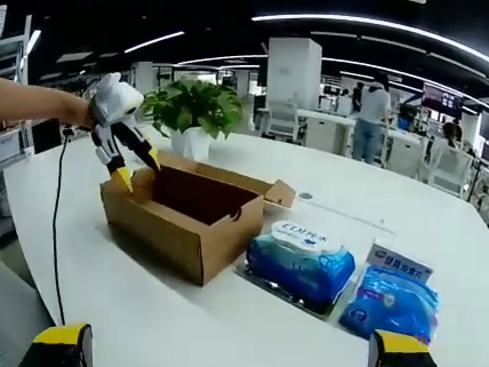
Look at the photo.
Can the hand, opened 2 inches, get around the blue tissue pack at <294, 256>?
No.
Who's farther from the camera here, the blue tissue pack at <294, 256> or the box at <192, 210>?
The box.
Q: distance between the blue tissue pack at <294, 256> and the box at <192, 210>?
About 10.3 inches.
